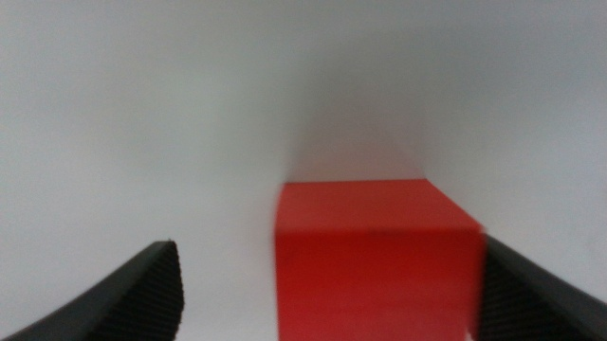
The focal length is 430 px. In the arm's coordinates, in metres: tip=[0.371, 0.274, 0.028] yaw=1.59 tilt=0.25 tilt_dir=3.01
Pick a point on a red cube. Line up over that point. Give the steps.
Red cube: at (380, 245)
Spot straight below the gripper: (323, 288)
Offset right in the picture ≈ 0.014 m
Offset up in the picture ≈ 0.014 m
Picture right, in the arm's axes = (cos(yaw), sin(yaw)) = (cos(1.59), sin(1.59)) = (-0.019, 1.000)
Picture up, in the arm's axes = (-sin(yaw), cos(yaw)) = (-1.000, -0.019)
Move = offset right × picture right + offset up × picture up = 0.014 × (-0.019, 1.000) + 0.014 × (-1.000, -0.019) = (-0.014, 0.014) m
Target = tip + move = (0.371, 0.274) + (-0.014, 0.014) = (0.357, 0.288) m
Length of the move = √((-0.014)² + 0.014²) = 0.01980 m
Lined up already (within 0.02 m)? 0.01980 < 0.02, so yes
